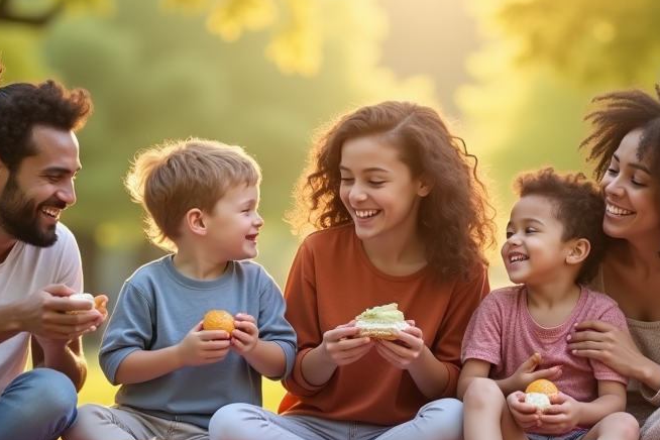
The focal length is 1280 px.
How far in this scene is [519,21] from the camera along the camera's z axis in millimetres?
15270

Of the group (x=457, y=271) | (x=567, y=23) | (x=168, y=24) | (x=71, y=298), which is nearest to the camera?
(x=71, y=298)

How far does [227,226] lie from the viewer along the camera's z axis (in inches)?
222

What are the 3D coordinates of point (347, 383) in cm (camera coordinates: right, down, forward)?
(8, 73, 572)

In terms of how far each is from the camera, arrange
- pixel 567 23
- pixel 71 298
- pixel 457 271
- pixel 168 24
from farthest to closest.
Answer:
pixel 168 24 > pixel 567 23 > pixel 457 271 > pixel 71 298

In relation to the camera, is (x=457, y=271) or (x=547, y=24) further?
(x=547, y=24)

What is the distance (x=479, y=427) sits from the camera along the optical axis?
505 centimetres

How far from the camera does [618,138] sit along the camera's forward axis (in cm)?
581

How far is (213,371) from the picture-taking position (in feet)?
18.5

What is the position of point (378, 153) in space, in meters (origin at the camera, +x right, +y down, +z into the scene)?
(0.22, -0.29, 5.67)

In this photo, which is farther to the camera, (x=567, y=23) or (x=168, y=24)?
(x=168, y=24)

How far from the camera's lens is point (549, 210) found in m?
5.56

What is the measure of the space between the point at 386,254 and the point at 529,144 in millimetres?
24810

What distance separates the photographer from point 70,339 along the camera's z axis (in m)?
5.49

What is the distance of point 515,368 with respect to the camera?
5.48m

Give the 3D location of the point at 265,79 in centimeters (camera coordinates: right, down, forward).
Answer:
(-161, -355, 3237)

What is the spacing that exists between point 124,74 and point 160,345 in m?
25.1

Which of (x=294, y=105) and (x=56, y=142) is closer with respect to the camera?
(x=56, y=142)

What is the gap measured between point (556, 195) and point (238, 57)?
2726cm

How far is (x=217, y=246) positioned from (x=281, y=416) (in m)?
0.80

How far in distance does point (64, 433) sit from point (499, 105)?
27.4 meters

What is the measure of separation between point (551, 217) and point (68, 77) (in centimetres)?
2560

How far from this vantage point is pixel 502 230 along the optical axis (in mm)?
6021
